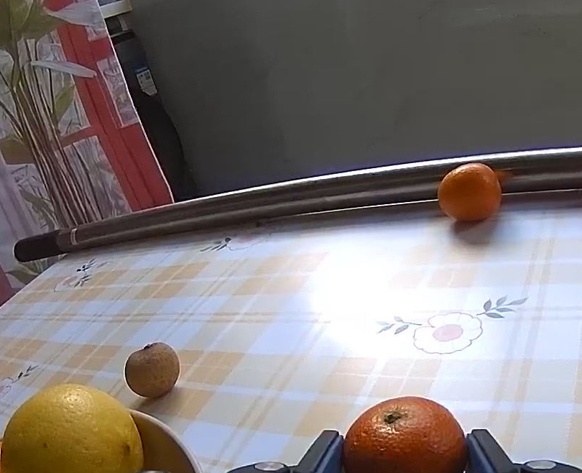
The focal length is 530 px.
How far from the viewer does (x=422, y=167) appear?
355 mm

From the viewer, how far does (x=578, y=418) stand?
149 mm

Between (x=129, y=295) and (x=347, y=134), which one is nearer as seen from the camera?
(x=129, y=295)

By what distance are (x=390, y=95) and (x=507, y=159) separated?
107.8 centimetres

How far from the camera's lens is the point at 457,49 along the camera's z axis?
3.943 ft

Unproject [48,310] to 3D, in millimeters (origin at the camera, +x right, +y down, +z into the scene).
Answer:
(-221, 58, 446)

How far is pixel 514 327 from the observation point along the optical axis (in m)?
0.206

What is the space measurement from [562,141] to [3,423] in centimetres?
125.7

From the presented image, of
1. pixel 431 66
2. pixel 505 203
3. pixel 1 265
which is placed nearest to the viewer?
pixel 505 203

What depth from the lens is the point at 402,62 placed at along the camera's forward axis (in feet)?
4.223

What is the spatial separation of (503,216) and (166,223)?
0.315 metres

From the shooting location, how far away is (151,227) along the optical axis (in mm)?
514

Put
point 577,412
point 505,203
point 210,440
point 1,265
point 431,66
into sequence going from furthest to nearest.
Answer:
1. point 431,66
2. point 1,265
3. point 505,203
4. point 210,440
5. point 577,412

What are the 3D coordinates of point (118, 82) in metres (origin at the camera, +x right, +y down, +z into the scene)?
(-0.347, -0.306, 0.991)

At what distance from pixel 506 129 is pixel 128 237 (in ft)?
3.317

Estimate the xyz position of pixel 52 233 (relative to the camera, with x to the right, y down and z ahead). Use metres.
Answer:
(-0.298, -0.013, 0.621)

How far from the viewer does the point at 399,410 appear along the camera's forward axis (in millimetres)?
129

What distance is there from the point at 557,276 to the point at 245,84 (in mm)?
1420

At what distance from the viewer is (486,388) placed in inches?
7.11

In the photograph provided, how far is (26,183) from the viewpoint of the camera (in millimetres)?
862

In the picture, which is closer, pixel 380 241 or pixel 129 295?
pixel 380 241

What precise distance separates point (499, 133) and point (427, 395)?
3.913 feet

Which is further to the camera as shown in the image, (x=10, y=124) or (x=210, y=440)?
(x=10, y=124)
